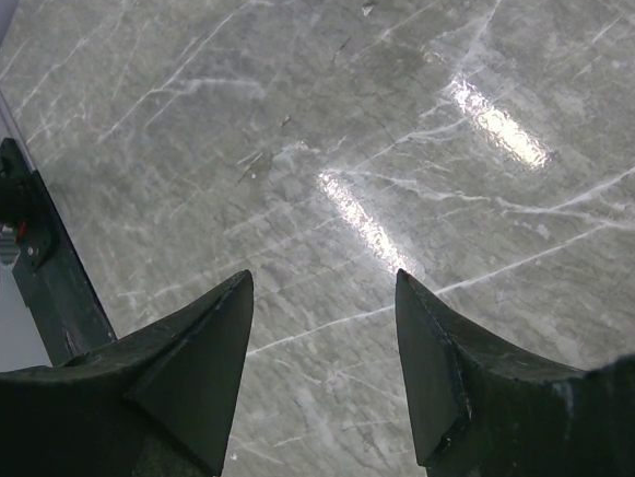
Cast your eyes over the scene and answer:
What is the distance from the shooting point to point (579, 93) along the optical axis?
0.777 feet

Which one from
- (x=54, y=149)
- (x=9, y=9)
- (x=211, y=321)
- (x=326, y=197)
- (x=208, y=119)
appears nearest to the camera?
(x=211, y=321)

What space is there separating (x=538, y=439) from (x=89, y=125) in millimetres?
576

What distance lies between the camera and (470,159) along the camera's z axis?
0.890ft

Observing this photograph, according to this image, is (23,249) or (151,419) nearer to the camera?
(151,419)

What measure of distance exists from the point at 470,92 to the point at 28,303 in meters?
0.596

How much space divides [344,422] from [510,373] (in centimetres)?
28.4

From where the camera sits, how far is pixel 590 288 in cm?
23.4

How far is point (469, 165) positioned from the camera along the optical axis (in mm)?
271

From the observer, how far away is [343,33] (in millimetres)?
324

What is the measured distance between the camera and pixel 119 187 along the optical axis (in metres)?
0.481

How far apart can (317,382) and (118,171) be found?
0.322 meters

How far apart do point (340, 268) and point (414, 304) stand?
0.702 feet

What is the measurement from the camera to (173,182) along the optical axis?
0.431 metres

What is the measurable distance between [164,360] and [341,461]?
288mm

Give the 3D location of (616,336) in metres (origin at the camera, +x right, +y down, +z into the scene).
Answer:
(0.164, 0.054, 0.227)

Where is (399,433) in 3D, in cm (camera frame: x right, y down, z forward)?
(5.7, 13.5, 29.7)

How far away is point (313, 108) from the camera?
1.110 feet

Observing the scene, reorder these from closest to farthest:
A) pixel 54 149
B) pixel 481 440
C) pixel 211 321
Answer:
pixel 481 440 < pixel 211 321 < pixel 54 149

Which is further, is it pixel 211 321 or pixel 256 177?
pixel 256 177

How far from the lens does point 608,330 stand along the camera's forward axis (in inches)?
9.03

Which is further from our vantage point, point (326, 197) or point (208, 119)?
point (208, 119)

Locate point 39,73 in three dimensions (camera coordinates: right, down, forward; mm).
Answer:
(-374, -222, 586)
